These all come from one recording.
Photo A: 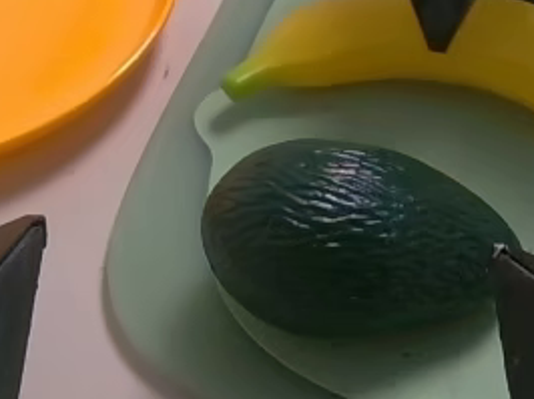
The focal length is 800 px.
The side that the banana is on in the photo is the right.
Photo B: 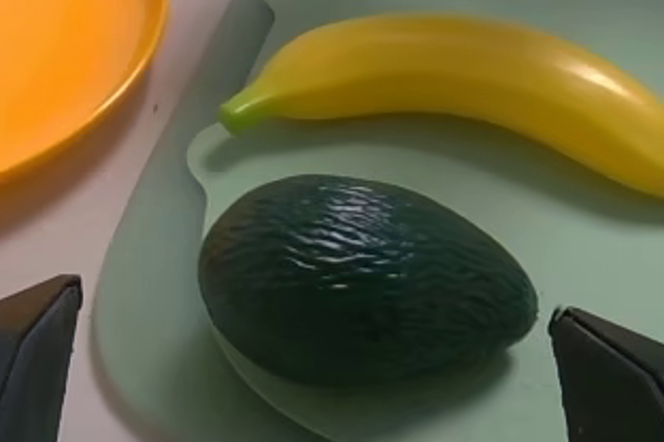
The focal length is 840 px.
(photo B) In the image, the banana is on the right.
